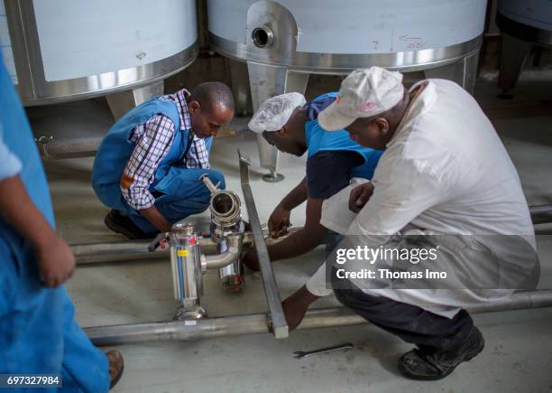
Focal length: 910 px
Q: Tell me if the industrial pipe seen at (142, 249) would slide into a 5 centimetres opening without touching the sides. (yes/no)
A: no
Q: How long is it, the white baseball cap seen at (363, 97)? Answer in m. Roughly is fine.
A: around 0.28 metres
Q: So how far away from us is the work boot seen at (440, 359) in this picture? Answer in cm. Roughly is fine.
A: around 294 centimetres
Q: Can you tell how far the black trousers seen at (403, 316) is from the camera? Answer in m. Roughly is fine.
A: around 2.86 metres
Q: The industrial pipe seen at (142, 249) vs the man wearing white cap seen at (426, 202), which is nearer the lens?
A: the man wearing white cap
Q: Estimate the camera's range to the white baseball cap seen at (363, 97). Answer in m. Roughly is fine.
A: around 2.60 metres
